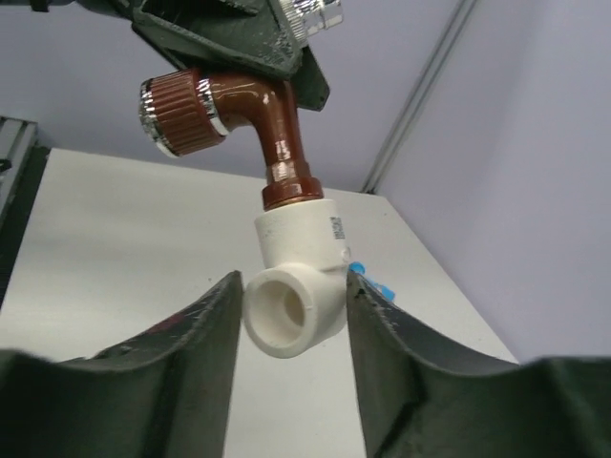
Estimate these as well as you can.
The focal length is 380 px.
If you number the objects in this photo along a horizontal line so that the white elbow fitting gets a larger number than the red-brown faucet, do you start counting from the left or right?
left

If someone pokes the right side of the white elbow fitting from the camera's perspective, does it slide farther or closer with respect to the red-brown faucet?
closer

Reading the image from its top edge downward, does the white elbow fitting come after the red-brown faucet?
yes

